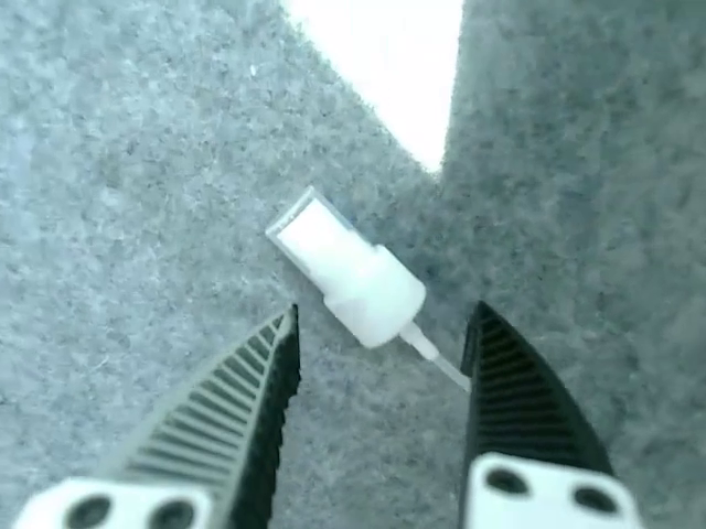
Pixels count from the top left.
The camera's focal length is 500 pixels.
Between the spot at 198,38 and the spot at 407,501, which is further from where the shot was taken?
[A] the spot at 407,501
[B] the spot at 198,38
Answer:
[A]
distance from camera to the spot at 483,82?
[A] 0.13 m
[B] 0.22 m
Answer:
[A]
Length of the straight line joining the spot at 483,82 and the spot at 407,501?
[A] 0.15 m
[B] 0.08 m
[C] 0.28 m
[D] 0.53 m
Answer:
[A]
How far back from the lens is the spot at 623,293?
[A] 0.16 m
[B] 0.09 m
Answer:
[A]
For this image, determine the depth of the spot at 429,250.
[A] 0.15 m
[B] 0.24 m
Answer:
[A]
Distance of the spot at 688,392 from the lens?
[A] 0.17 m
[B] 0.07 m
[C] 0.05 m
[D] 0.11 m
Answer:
[A]
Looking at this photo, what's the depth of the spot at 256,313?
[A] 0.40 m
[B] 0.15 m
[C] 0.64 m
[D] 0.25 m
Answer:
[B]
